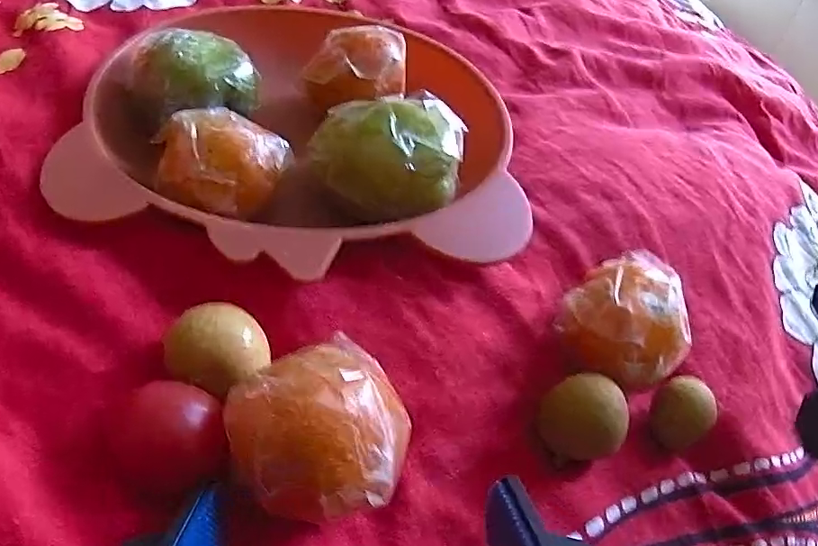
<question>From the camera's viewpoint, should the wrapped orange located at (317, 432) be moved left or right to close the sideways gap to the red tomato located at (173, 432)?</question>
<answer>Left.</answer>
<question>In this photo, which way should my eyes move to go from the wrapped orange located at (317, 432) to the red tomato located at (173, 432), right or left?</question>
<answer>Left.</answer>
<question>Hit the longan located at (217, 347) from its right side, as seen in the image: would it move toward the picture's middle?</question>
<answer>No.</answer>
